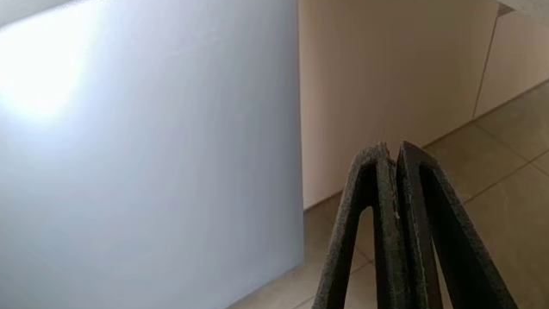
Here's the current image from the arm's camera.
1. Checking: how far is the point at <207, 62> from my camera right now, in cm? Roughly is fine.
84 centimetres.
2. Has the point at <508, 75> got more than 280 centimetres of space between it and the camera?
No.
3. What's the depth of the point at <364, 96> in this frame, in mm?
1226 millimetres.
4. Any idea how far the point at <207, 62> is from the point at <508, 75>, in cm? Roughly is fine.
104 centimetres.
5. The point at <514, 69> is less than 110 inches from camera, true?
Yes.
